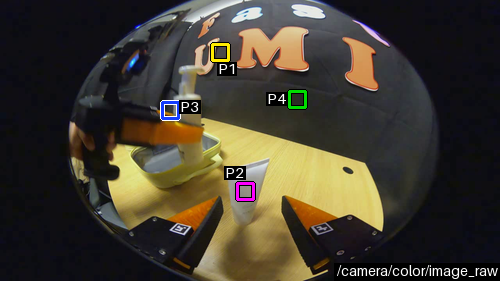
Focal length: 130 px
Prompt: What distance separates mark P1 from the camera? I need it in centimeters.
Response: 51.4 cm.

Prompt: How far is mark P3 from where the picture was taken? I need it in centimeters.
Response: 91.5 cm.

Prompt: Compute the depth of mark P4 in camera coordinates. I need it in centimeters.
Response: 48.1 cm.

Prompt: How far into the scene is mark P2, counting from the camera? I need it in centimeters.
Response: 16.1 cm.

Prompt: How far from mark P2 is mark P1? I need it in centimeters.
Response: 77.8 cm.

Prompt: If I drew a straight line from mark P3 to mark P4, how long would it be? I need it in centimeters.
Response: 104.1 cm.

